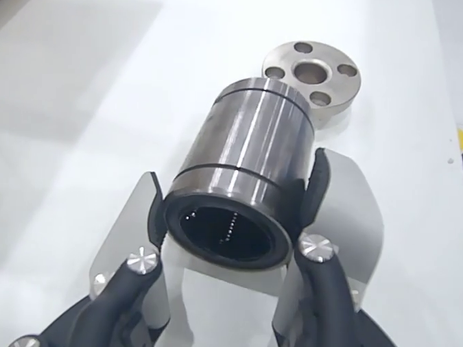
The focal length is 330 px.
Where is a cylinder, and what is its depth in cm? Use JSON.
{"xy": [232, 203], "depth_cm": 10.4}
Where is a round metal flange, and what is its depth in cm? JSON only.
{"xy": [321, 72], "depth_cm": 18.8}
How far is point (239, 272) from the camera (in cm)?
15.3
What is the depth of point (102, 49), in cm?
23.4
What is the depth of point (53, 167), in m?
0.18
